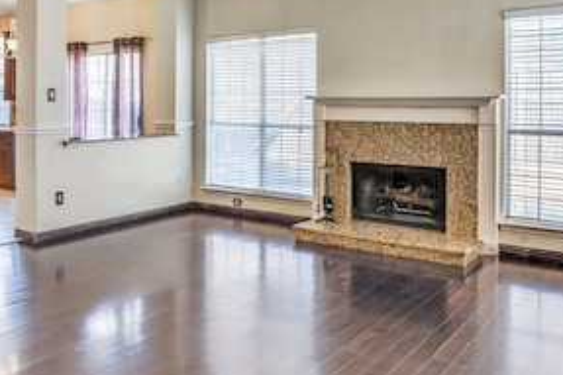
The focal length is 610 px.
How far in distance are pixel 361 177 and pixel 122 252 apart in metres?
2.46

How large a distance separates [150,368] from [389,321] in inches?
60.1

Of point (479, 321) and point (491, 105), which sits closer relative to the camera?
point (479, 321)

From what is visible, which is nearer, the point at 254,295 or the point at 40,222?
the point at 254,295

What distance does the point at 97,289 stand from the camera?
14.3ft

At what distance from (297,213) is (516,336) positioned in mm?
3318

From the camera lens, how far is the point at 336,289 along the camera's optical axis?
4.51 metres

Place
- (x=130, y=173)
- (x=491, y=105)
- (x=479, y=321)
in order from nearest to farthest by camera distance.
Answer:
(x=479, y=321) → (x=491, y=105) → (x=130, y=173)

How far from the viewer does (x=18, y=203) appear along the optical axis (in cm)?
586

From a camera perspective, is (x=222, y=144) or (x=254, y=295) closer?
(x=254, y=295)

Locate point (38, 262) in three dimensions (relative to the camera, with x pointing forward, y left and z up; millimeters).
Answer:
(5069, 2049, -615)

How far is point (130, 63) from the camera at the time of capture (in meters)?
8.02

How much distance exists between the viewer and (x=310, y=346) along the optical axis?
11.5ft

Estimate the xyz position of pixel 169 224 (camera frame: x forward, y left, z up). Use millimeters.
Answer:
(6616, 1226, -386)

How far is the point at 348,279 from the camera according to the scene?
477cm

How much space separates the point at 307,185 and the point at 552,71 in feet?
8.71

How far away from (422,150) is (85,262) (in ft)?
10.5

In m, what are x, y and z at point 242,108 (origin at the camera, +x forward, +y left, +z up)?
(7.08, 0.47, 0.94)

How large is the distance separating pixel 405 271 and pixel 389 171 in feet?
4.45

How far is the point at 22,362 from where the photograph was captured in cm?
315

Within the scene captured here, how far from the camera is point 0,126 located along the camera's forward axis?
31.6ft

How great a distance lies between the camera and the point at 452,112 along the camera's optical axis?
5541 millimetres

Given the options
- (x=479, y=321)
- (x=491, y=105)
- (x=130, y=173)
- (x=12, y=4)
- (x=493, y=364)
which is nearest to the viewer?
(x=493, y=364)
